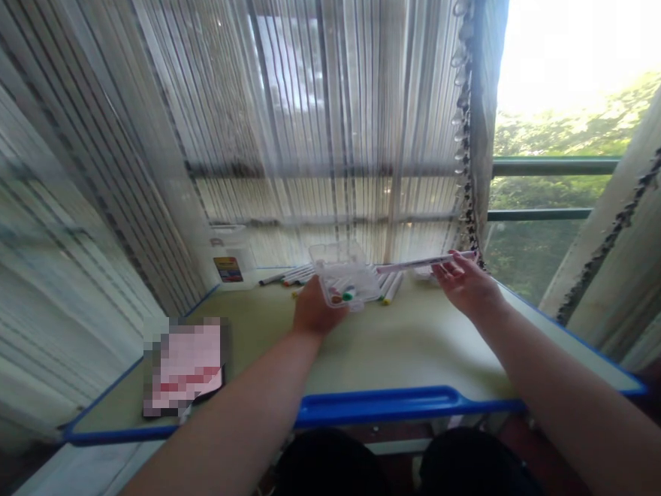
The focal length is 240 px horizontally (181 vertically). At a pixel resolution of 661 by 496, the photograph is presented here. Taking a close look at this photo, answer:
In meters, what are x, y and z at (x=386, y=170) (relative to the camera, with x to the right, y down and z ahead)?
(0.117, -0.207, 0.480)

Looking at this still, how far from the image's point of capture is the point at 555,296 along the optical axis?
556 mm

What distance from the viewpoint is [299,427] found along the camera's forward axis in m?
0.229

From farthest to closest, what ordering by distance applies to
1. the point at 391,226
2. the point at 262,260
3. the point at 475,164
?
the point at 262,260 > the point at 391,226 > the point at 475,164

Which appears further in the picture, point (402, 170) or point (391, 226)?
point (391, 226)

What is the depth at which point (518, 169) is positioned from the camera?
0.486 m

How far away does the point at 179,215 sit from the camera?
45.5cm

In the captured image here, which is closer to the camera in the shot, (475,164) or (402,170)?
(475,164)

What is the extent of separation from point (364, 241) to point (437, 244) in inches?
7.55

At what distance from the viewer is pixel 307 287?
1.174 ft

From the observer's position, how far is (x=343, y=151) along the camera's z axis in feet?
1.454

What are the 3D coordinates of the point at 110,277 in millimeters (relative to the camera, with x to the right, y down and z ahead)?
(-494, 94, 610)

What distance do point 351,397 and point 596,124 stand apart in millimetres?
7027

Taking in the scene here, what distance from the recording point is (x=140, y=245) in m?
0.425

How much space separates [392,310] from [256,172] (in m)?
0.433

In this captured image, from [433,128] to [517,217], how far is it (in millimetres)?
368

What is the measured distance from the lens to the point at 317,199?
501 millimetres

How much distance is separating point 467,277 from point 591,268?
43.5 centimetres

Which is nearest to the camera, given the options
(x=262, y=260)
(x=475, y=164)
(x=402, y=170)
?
(x=475, y=164)

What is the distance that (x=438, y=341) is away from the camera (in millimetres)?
334

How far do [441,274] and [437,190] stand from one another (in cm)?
28.5

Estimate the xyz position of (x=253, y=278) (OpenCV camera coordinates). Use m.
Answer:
(-0.165, 0.090, 0.543)

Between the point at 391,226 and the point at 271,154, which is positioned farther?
the point at 391,226
